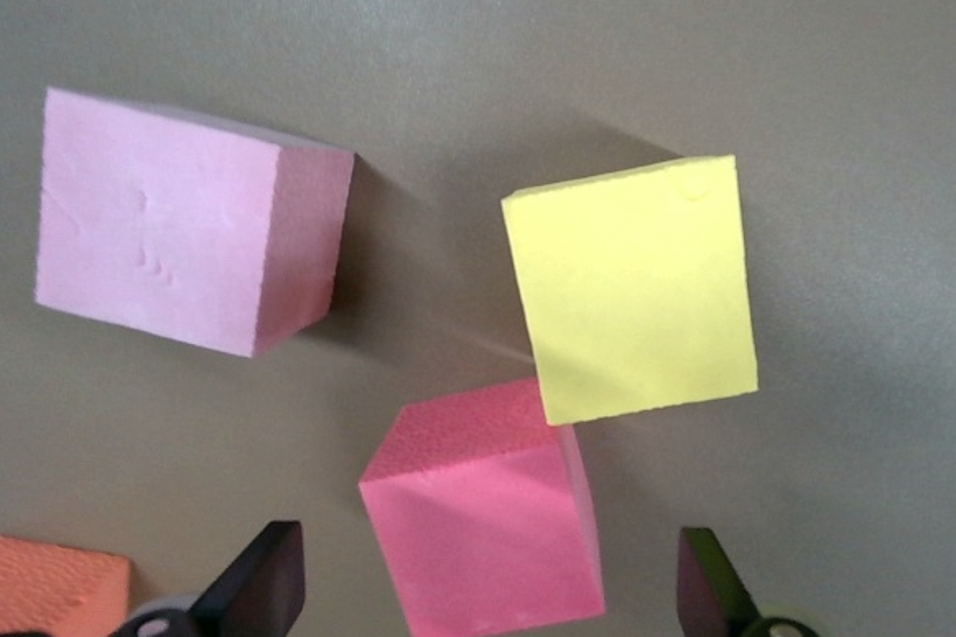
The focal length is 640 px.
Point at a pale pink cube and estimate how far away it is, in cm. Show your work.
Position in the image: (190, 224)
Edges: (161, 336), (202, 121)
Span in pixels = √((202 - 161)² + (336 - 121)²) = 219 px
True span ≈ 6.0 cm
Depth = focal length × true span / span in pixels = 640 × 6.0 / 219 = 17.5 cm
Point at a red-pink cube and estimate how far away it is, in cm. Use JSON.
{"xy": [486, 534], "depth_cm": 18.8}
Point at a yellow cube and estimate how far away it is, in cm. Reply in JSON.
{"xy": [634, 288], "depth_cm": 16.8}
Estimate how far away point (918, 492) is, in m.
0.243
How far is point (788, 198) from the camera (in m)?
0.220
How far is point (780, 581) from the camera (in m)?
0.255
